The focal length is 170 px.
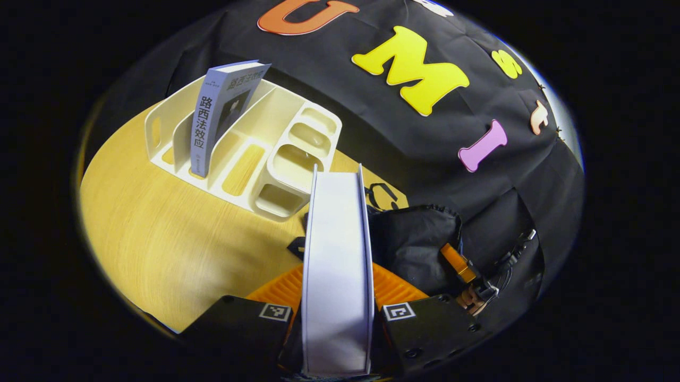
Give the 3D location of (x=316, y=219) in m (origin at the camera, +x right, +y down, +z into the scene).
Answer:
(-0.015, 0.021, 0.113)

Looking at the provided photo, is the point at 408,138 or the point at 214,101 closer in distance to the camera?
the point at 214,101

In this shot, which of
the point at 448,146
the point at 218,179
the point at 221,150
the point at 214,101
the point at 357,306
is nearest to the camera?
the point at 357,306

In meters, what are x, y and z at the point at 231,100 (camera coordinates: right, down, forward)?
(-0.176, -0.174, 0.193)

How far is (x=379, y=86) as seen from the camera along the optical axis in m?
0.433

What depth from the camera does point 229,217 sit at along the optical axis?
264mm

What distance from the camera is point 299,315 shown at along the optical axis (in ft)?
0.211

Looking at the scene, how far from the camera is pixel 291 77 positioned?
1.308 feet

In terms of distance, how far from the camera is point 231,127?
0.198 metres

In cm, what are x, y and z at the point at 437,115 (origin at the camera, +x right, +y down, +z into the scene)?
(35.3, -31.4, 46.3)

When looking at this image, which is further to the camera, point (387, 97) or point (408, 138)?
point (408, 138)

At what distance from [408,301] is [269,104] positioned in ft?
1.439

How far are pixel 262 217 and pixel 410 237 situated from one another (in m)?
0.339

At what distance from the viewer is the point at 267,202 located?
0.298m

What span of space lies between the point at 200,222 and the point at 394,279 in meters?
0.308

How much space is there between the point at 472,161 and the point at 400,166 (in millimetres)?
324

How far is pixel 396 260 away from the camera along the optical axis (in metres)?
0.361

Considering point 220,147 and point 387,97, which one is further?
point 387,97

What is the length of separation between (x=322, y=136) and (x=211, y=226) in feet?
0.940

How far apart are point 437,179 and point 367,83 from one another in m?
0.519

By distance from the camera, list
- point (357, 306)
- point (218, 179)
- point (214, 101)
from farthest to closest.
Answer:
point (218, 179), point (214, 101), point (357, 306)

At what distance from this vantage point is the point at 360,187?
0.130m

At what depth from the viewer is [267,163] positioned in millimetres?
222
